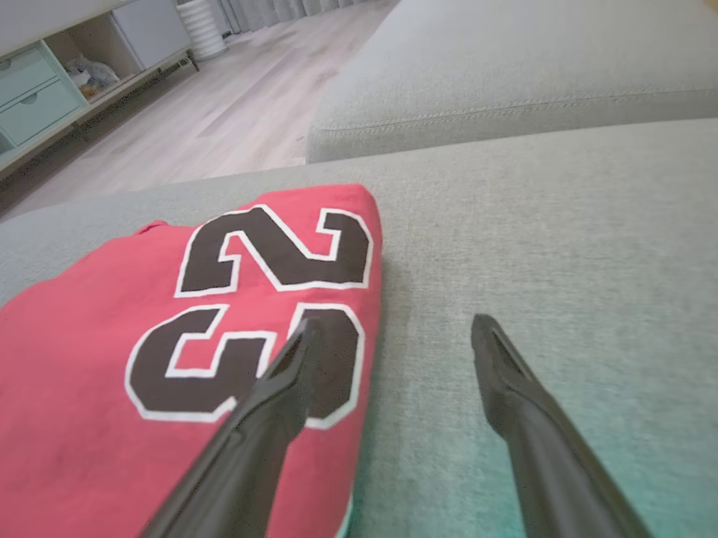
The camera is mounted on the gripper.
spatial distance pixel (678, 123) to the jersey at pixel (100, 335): 14.2 inches
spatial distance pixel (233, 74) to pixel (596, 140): 100.5 inches
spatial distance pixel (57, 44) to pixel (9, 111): 28.3 inches
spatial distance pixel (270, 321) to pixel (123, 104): 121.3 inches
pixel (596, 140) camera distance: 9.3 inches
